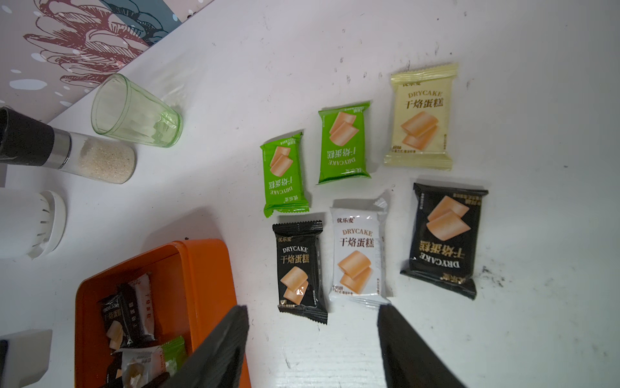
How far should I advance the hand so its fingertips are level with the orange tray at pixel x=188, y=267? 94 mm
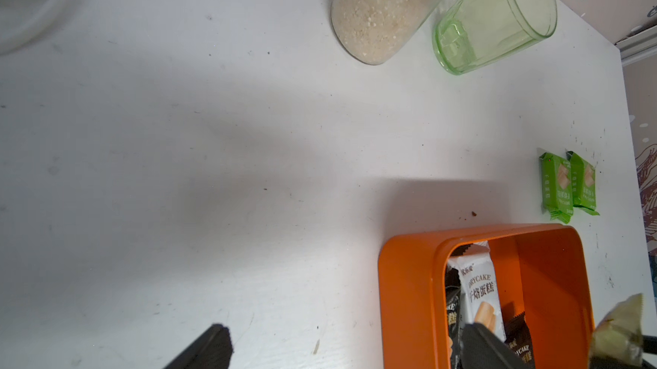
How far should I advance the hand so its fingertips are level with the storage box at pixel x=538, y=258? 138 mm
